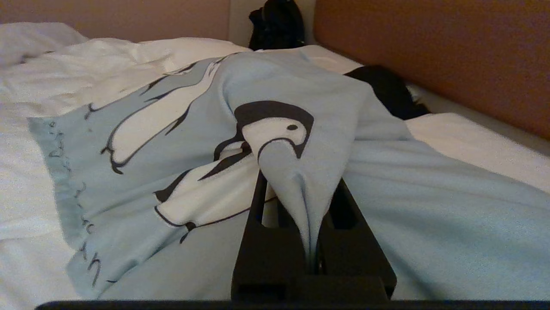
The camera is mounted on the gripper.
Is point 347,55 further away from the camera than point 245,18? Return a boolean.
false
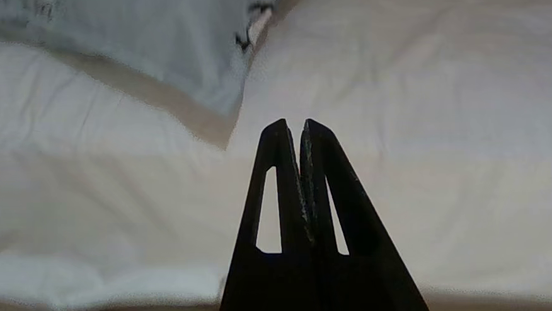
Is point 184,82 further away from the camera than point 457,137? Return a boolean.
false
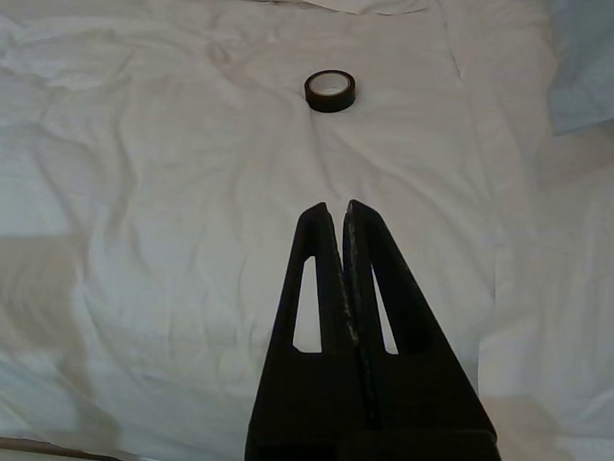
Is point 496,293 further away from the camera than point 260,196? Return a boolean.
false
